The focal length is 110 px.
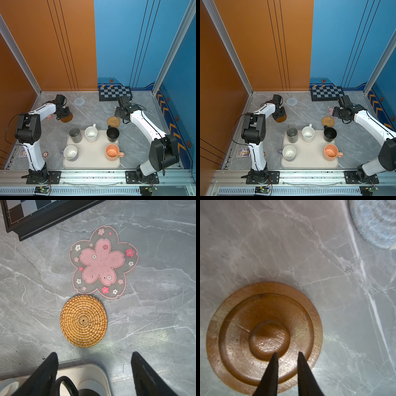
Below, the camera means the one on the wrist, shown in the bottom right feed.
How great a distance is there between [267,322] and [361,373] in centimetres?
14.7

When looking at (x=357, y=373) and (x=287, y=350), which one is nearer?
(x=287, y=350)

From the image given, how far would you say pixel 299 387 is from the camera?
0.076 metres

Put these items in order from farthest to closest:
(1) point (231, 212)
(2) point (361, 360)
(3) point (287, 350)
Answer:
(2) point (361, 360)
(3) point (287, 350)
(1) point (231, 212)

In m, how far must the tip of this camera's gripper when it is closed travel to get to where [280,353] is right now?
0.019

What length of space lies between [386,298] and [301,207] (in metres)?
0.141

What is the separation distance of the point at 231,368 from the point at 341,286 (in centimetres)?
13.8

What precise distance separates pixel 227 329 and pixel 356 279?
0.143 meters

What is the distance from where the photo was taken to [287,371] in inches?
4.58

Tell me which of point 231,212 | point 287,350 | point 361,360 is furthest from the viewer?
point 361,360

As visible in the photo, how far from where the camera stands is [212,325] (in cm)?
9.0

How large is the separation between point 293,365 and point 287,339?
2.8 cm

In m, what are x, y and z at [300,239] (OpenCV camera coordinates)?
(0.002, -0.053, 0.106)

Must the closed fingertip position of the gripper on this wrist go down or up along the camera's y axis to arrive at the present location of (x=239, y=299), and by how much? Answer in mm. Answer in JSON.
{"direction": "up", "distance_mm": 48}

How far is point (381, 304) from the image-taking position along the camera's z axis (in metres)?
0.149

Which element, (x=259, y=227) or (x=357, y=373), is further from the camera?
(x=357, y=373)

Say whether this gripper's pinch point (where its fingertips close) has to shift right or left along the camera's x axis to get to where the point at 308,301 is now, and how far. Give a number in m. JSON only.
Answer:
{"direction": "right", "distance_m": 0.020}

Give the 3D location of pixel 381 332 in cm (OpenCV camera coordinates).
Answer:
(10.9, 4.2, 15.6)

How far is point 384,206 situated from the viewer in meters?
0.120

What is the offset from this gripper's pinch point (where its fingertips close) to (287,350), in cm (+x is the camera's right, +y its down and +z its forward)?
(-0.1, 0.1, 1.8)

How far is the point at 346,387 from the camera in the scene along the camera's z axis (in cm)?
15.6

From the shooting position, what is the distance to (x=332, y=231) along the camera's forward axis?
0.377 feet

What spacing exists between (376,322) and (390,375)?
8.4cm

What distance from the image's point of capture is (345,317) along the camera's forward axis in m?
0.137

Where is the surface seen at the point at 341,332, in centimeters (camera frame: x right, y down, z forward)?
(5.2, 3.9, 13.9)

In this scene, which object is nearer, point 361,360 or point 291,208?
point 291,208

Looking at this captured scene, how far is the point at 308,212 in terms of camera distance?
0.105 meters
